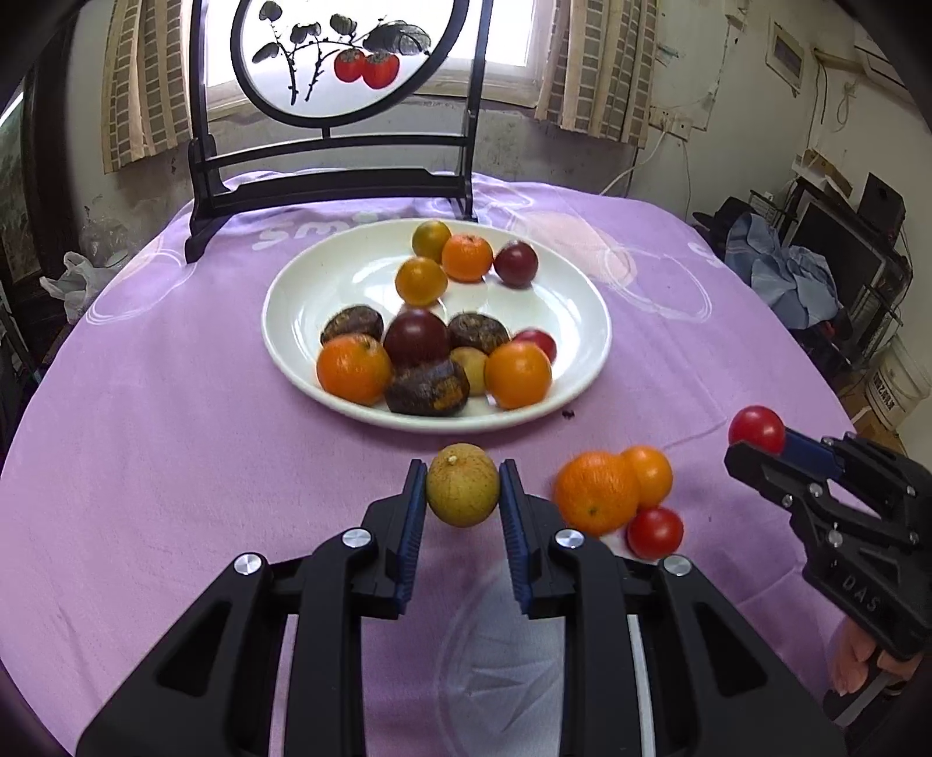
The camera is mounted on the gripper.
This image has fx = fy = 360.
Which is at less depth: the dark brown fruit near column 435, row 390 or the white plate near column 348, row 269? dark brown fruit
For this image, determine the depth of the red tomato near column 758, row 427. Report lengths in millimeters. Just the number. 118
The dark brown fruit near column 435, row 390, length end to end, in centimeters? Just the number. 4.1
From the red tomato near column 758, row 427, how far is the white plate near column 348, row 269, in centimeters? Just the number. 31.8
